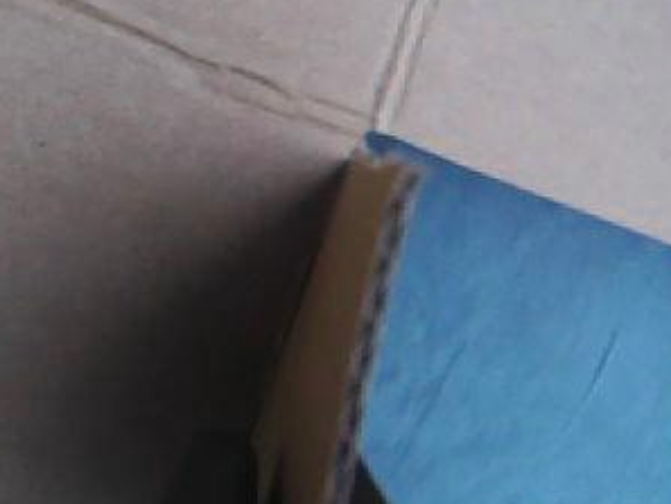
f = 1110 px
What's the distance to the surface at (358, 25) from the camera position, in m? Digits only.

0.185

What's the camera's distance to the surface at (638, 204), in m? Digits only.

0.200

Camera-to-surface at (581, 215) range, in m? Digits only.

0.198

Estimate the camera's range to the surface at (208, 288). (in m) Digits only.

0.188

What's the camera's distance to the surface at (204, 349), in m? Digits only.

0.190

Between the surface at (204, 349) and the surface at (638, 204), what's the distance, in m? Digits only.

0.080

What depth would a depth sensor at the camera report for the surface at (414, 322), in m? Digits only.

0.195

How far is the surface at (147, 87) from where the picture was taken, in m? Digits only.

0.182

